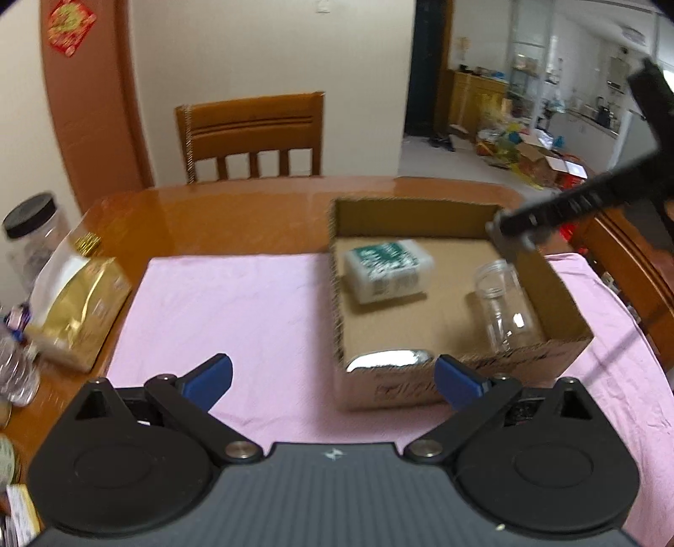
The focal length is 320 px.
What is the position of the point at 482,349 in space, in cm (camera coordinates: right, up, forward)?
(15.4, -6.9, 29.2)

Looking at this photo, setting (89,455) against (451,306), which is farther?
(451,306)

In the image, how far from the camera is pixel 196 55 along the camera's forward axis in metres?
1.413

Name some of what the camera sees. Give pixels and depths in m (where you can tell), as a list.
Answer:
- clear jar (504, 303)
- black-lidded jar (30, 236)
- silver correction tape (390, 360)
- pink cloth (236, 303): 0.347 m
- black bar (548, 215): 0.178 m
- gold bag (80, 303): 0.263 m

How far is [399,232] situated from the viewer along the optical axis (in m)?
0.426

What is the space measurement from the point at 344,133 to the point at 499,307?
191.3 centimetres

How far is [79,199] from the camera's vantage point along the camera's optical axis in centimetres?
112.7

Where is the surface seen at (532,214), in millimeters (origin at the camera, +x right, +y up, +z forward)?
(148, 51, 195)

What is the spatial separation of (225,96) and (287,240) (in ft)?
5.761

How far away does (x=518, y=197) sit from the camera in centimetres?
60.1

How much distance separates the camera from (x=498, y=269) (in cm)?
30.1

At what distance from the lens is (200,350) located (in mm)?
300

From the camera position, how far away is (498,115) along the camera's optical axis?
9.650 ft

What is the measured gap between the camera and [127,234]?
446 millimetres

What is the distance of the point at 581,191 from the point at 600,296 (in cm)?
36.1

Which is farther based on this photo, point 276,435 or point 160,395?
point 276,435

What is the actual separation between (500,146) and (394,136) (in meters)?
1.797

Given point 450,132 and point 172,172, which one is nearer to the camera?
point 172,172
